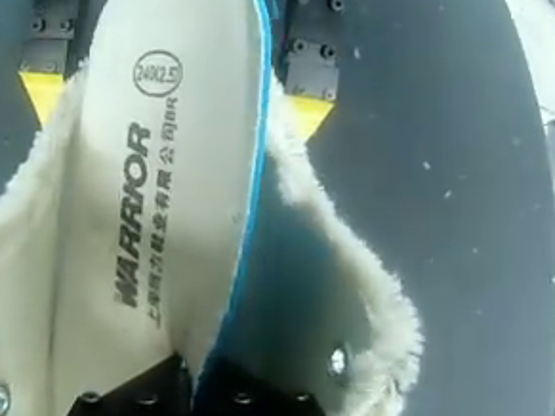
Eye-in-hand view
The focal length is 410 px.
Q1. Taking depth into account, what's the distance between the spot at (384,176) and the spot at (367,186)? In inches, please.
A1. Around 0.4 in.

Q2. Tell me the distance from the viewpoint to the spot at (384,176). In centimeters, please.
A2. Around 18.6 cm.

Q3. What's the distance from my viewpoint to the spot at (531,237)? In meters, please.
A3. Around 0.204 m.

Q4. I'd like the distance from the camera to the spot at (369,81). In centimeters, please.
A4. Around 19.5 cm.

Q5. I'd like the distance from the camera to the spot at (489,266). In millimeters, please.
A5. Around 193 mm.

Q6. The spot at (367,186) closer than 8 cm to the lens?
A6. No.

